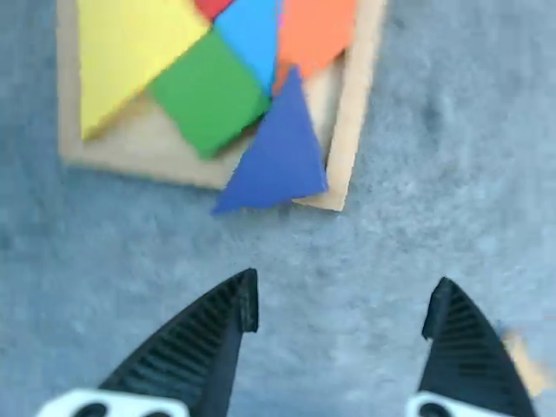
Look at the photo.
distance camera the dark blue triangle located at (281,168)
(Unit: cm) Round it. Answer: 15cm.
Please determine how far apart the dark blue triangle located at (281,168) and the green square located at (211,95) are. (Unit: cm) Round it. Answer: 4cm.
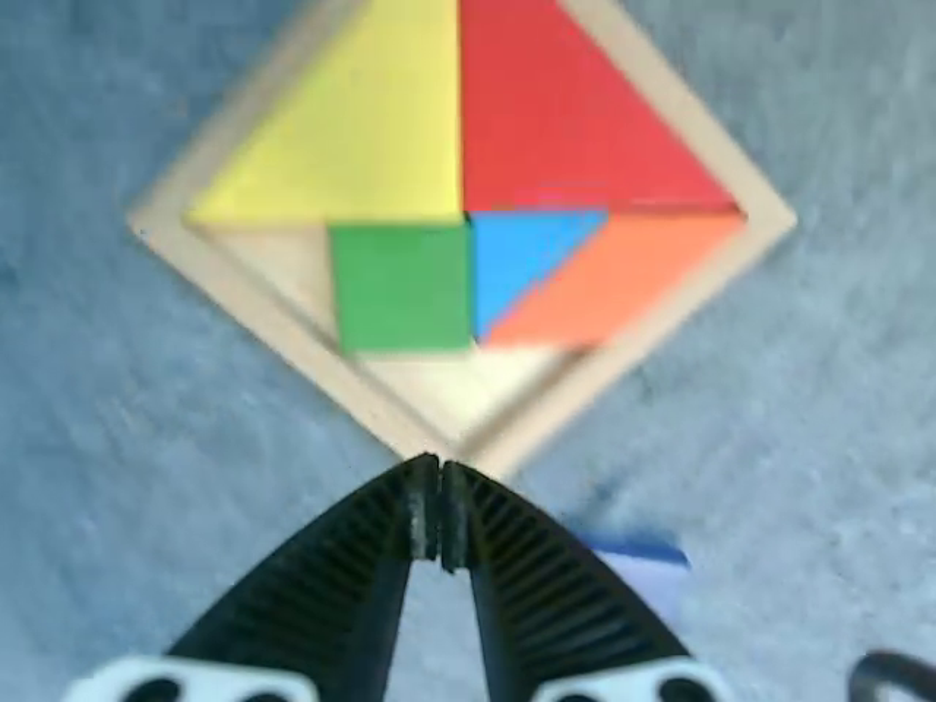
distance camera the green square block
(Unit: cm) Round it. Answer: 17cm.
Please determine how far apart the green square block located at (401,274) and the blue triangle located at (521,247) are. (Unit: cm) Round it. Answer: 3cm.
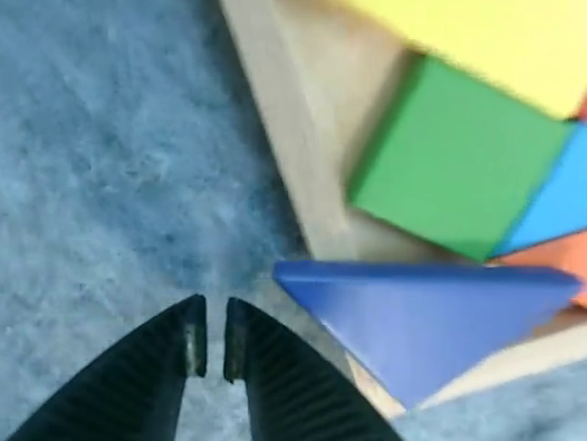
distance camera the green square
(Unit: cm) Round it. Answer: 11cm.
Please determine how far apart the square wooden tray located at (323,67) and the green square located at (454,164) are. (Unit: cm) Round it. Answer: 4cm.
